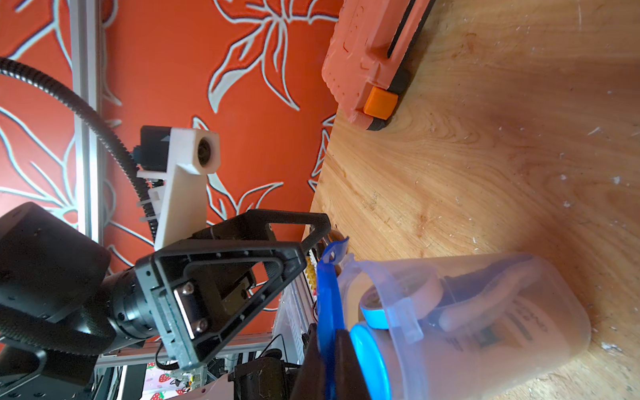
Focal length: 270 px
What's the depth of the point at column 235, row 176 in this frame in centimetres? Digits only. 59.3
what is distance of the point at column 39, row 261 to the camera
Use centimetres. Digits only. 17.6
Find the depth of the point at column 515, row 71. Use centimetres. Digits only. 21.5
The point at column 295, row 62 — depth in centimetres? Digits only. 53.3
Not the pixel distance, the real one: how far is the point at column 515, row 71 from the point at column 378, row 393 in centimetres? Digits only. 24.7
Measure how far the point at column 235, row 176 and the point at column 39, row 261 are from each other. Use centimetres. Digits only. 42.6
